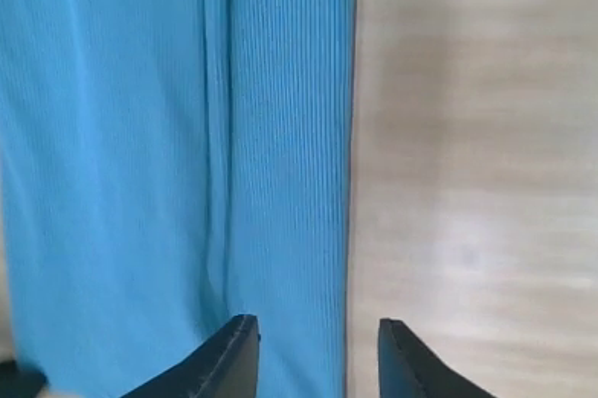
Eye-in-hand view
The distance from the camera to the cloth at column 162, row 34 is 20.5 centimeters.
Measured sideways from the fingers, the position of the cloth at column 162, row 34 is 5.4 centimeters to the left.
